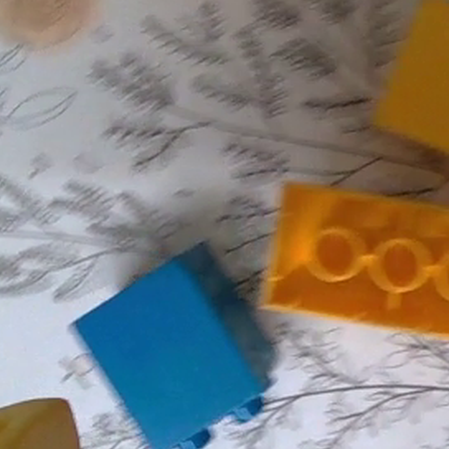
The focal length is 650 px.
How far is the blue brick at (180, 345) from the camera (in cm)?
15.4
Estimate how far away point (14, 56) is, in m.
0.184
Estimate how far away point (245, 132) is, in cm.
18.1
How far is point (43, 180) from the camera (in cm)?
18.5
